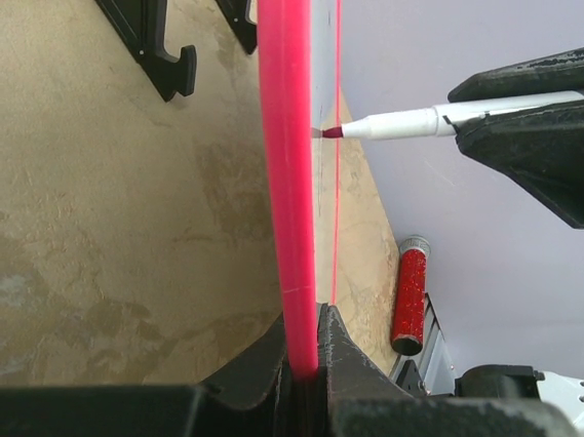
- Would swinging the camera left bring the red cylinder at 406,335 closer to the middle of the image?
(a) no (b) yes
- (a) no
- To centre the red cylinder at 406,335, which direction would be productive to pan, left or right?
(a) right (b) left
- (a) right
